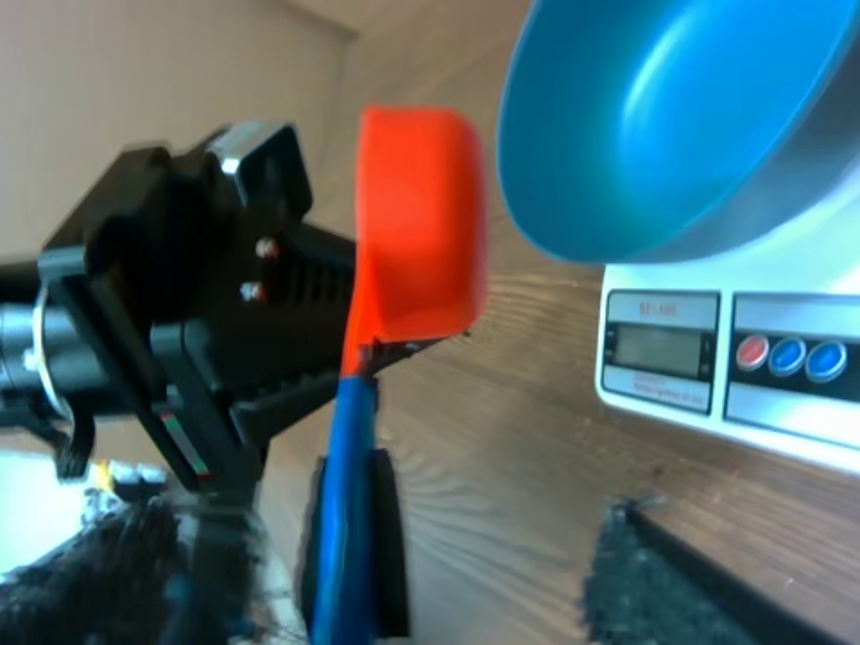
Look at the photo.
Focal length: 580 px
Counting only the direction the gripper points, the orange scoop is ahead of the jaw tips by 5cm.
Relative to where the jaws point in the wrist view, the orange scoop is 3cm up.
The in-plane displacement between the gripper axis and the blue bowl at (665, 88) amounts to 13cm to the right and 6cm up.
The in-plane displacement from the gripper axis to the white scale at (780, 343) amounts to 16cm to the right and 3cm down.
